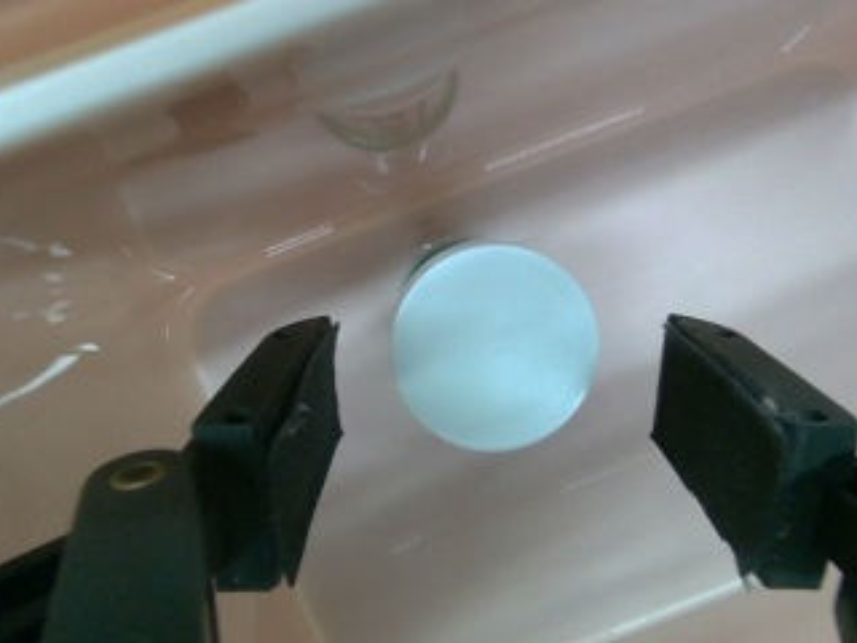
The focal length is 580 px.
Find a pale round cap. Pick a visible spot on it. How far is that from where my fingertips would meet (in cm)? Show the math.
Where the fingertips would meet: at (491, 360), depth ≈ 11.4 cm
Pale round cap: at (494, 346), depth ≈ 10.9 cm
Ahead = object depth - fingertip depth = 10.9 - 11.4 = -0.5 cm
Right of the fingertips ≈ 0.0 cm
Down from the fingertips ≈ -0.3 cm
Distance = √(ahead² + right² + down²) = √((-0.5)² + 0.0² + (-0.3)²) = 0.6 cm
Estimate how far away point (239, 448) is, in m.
0.07
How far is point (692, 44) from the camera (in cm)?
15.4
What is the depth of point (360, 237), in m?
0.16
